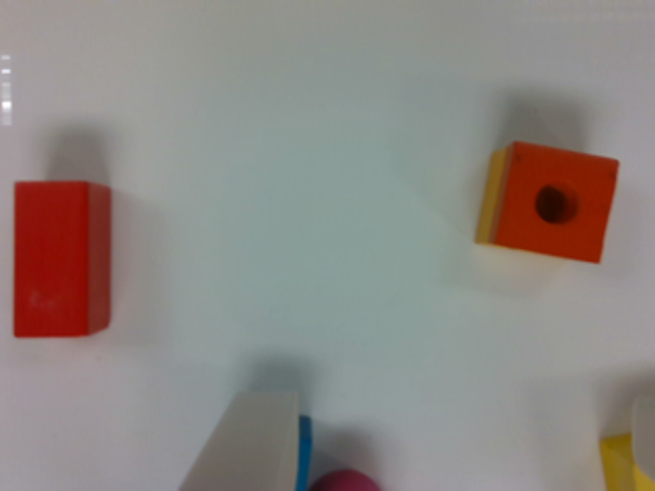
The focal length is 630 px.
<question>How far does the camera sit from the spot at pixel x=297, y=66?</question>
<answer>Roughly 26.3 centimeters.</answer>
<question>how far between the spot at pixel x=35, y=84 and the spot at pixel x=461, y=473</question>
<answer>Around 24.1 centimeters, point to point.</answer>
<question>Depth estimate for the spot at pixel x=363, y=385, please.</question>
<answer>About 26.6 centimeters from the camera.</answer>
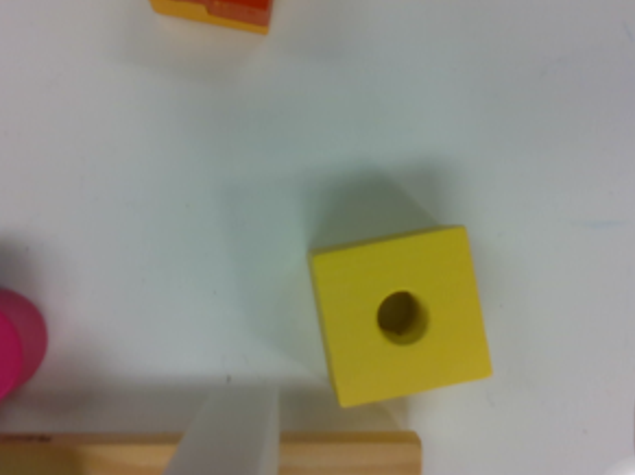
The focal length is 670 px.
<question>How far does the camera sit from the spot at pixel x=62, y=138?</question>
<answer>Roughly 23.2 centimeters.</answer>
<question>how far between the spot at pixel x=62, y=138 and the spot at pixel x=400, y=310</question>
<answer>Around 13.2 centimeters, point to point.</answer>
<question>Depth estimate for the spot at pixel x=278, y=31, please.</question>
<answer>About 23.6 centimeters from the camera.</answer>
